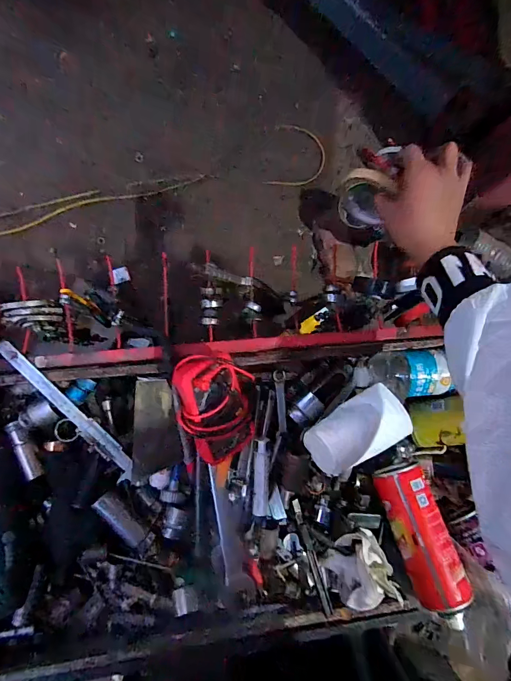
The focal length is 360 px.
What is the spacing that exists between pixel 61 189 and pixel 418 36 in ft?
4.41

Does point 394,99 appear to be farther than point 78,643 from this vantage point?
Yes

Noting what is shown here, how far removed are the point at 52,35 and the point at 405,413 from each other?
161.8 centimetres

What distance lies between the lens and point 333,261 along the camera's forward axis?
1233mm

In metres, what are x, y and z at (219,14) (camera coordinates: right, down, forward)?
(-0.119, -1.076, 1.178)

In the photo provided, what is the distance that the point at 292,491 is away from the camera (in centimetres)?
49.8

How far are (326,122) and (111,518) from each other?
1433mm

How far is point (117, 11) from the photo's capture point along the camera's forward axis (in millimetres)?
1183

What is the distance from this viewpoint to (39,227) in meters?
1.20

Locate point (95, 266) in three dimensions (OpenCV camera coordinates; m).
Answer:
(-0.539, -0.250, 1.199)

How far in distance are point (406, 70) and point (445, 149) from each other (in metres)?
1.06

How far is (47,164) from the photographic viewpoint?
4.433ft

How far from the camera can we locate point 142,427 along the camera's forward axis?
426 millimetres

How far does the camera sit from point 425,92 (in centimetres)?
116.4

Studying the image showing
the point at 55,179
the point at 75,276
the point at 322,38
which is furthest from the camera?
the point at 55,179

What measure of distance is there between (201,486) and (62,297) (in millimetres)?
309

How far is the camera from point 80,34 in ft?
4.03

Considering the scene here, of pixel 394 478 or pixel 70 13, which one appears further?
pixel 70 13

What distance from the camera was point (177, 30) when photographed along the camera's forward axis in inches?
47.17

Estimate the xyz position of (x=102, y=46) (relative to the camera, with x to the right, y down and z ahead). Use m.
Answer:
(-0.543, -1.045, 1.266)

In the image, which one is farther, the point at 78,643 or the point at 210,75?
the point at 210,75

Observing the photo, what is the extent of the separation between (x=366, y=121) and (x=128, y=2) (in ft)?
2.92

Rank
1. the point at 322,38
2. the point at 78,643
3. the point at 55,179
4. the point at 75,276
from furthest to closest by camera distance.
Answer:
the point at 55,179, the point at 322,38, the point at 75,276, the point at 78,643
